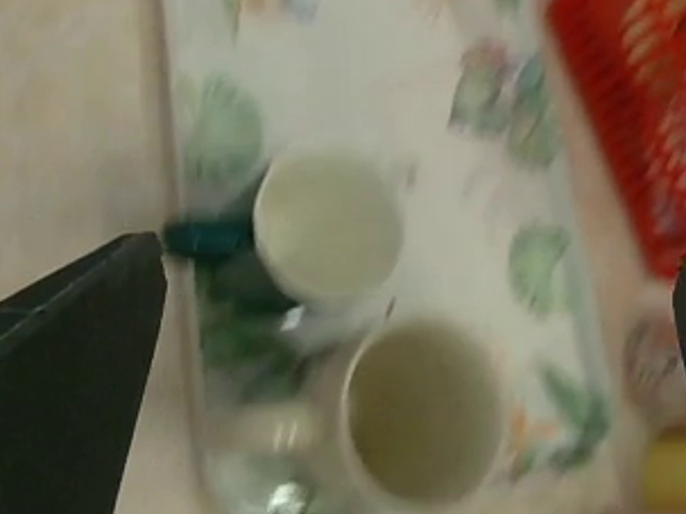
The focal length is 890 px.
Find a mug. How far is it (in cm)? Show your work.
Location: (309, 238)
Edges: (256, 181), (336, 307)
Size in pixels = sqrt((336 - 256)^2 + (307 - 181)^2) = 149 px
Actual size ≈ 7.2 cm
Depth = focal length * actual size / size in pixels = 890 * 7.2 / 149 = 43.0 cm
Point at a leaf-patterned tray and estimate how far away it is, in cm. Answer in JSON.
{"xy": [347, 3], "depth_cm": 63.2}
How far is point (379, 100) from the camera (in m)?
0.619
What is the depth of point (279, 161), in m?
0.431
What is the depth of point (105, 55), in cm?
52.5
